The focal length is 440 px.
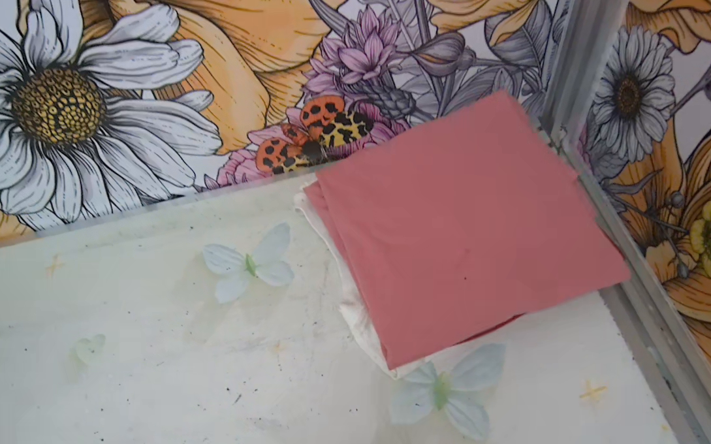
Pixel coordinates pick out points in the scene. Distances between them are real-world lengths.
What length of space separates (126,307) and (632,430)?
49.5 centimetres

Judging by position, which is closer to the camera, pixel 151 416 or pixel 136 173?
pixel 151 416

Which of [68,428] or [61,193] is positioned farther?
[61,193]

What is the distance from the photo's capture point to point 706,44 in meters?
0.390

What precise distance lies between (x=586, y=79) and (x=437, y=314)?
0.334 m

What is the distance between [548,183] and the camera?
440 mm

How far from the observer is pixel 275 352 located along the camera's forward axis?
413mm

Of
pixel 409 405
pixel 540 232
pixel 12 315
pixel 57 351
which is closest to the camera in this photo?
pixel 409 405

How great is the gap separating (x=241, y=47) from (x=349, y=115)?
14.3 cm

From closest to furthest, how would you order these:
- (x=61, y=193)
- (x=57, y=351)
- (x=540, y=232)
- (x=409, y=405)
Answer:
(x=409, y=405), (x=540, y=232), (x=57, y=351), (x=61, y=193)

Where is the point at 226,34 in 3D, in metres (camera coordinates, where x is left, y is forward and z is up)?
(0.131, 0.465, 0.169)

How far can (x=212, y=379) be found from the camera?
0.402 m

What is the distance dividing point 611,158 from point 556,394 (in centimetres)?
28.6

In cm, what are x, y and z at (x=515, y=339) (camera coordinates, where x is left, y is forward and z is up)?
(-14.5, 39.4, -10.3)

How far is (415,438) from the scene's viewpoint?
350 mm

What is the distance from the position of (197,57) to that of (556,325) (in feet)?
1.415

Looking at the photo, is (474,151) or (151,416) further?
(474,151)

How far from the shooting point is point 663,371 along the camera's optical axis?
0.387 m

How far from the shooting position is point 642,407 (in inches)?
13.68

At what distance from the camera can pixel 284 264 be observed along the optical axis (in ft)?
1.567

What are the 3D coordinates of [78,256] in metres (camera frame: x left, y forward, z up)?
(0.339, 0.521, -0.041)

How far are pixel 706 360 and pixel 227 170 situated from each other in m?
0.554

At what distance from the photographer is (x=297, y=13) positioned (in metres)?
0.466
